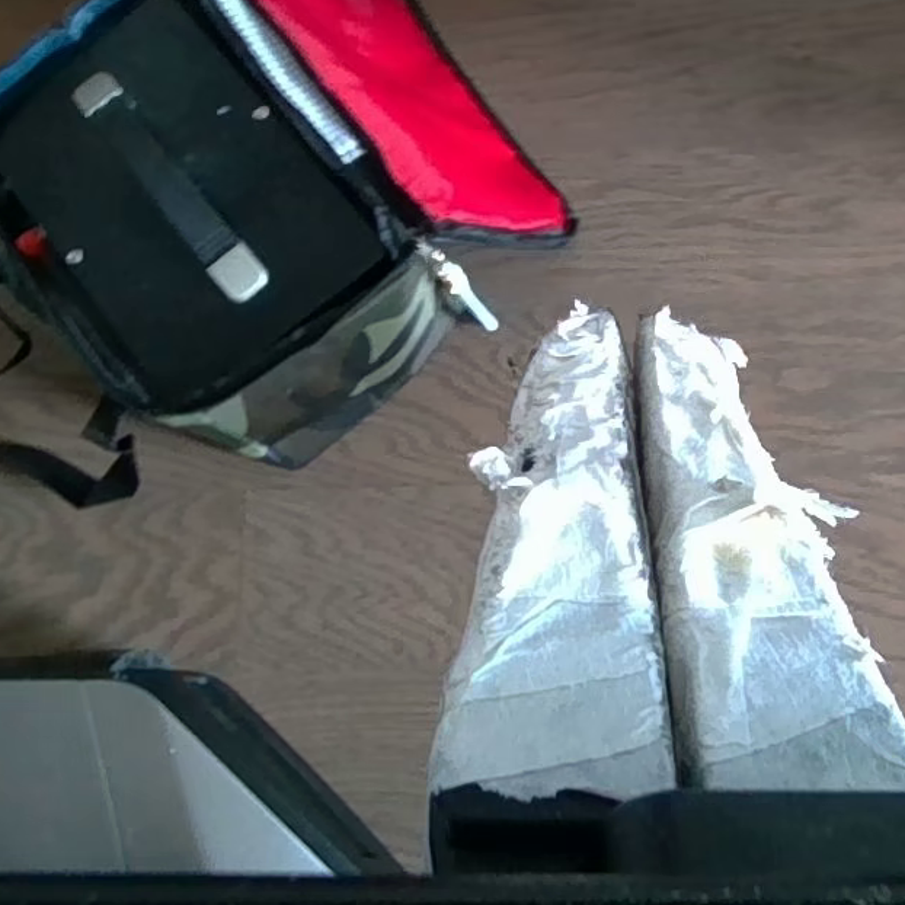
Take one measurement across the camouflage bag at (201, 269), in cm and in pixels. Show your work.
True span ≈ 33.1 cm
Opposite edges: (32, 43), (331, 443)
Span in the image = sqrt((331 - 32)^2 + (443 - 43)^2) = 499 px
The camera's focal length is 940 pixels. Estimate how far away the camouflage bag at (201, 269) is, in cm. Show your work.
Depth = focal length * true span / span in the image = 940 * 33.1 / 499 = 62.4 cm
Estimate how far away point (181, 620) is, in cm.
66.7
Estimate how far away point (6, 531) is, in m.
0.694
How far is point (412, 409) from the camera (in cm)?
69.1
